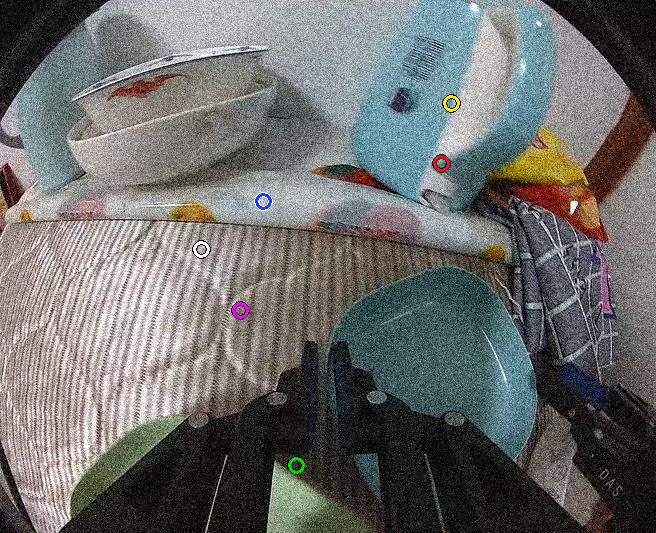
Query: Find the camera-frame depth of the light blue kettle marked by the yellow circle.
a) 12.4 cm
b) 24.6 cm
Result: a) 12.4 cm
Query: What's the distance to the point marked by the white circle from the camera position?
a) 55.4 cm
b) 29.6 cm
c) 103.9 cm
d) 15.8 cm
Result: d) 15.8 cm
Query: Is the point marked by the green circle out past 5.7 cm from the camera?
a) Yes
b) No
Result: a) Yes
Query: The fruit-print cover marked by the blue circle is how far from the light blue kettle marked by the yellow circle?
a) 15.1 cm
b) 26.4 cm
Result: a) 15.1 cm
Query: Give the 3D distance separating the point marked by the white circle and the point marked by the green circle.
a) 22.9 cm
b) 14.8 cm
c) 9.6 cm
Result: b) 14.8 cm
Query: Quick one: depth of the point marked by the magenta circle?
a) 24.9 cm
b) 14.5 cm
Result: b) 14.5 cm
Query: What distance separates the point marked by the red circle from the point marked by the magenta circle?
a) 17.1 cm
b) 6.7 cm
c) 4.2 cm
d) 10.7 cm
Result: a) 17.1 cm
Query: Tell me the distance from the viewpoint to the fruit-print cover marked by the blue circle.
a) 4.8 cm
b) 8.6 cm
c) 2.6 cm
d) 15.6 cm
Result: d) 15.6 cm
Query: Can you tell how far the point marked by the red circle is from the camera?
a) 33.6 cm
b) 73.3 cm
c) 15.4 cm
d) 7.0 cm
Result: c) 15.4 cm
